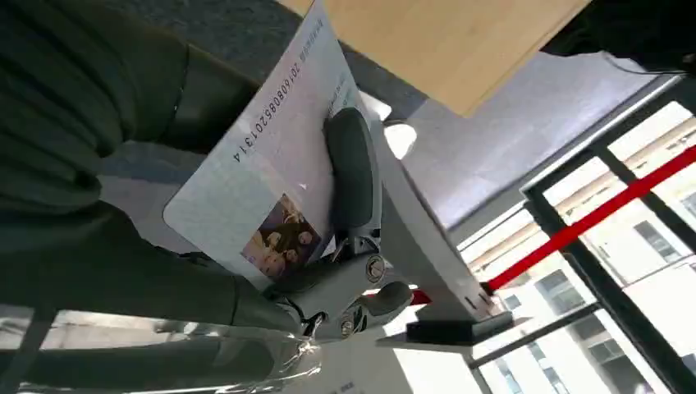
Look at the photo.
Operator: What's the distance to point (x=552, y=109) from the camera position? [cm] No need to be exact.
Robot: 226 cm
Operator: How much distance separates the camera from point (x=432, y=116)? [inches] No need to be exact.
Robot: 71 in
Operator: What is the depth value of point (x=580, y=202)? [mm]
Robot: 2982 mm
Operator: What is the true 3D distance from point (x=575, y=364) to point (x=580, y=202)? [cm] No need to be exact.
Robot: 129 cm
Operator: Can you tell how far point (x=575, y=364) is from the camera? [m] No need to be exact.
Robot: 2.71 m
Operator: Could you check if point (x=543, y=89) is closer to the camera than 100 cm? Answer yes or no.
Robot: no
